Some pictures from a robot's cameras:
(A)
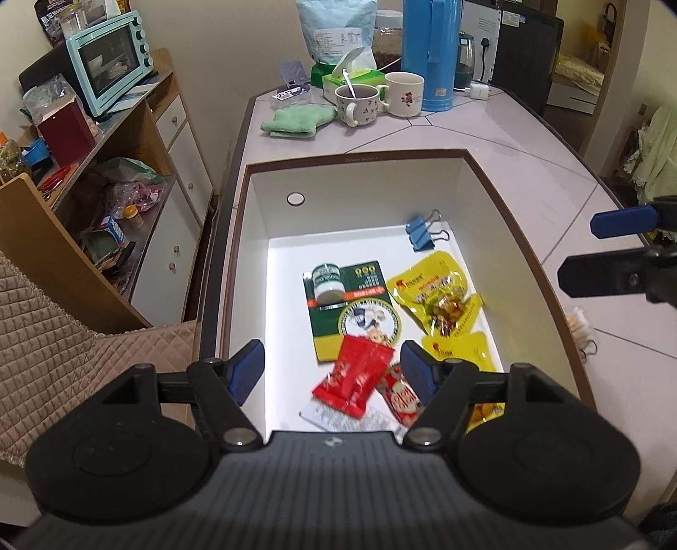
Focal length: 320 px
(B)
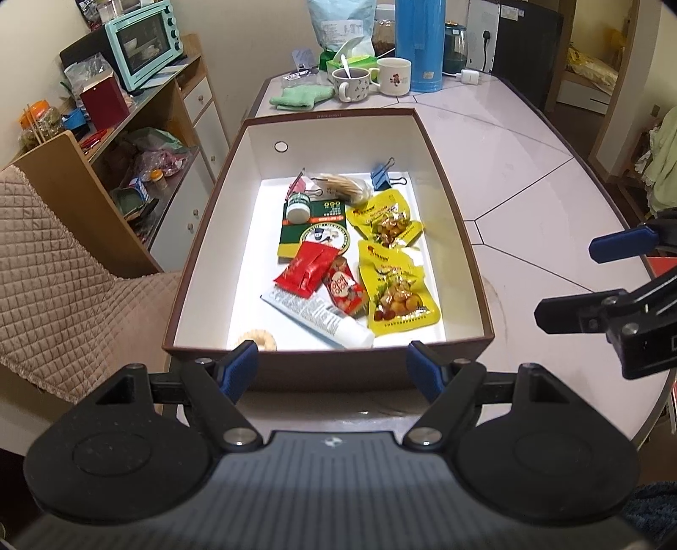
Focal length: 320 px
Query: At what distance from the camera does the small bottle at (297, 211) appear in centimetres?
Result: 40.7 centimetres.
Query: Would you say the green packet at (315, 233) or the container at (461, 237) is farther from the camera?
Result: The green packet.
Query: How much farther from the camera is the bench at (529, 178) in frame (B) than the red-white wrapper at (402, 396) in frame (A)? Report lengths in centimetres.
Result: 21.7 centimetres.
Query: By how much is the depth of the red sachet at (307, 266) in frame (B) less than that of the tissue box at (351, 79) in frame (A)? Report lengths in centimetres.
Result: 23.8 centimetres.
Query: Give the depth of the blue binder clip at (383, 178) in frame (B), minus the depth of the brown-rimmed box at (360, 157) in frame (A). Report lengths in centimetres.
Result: 13.2 centimetres.
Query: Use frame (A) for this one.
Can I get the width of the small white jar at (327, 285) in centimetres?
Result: 3.0 centimetres.
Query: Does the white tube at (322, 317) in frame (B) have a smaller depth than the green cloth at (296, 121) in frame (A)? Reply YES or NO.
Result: YES.
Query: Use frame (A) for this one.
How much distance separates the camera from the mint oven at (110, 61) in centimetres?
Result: 67.9 centimetres.
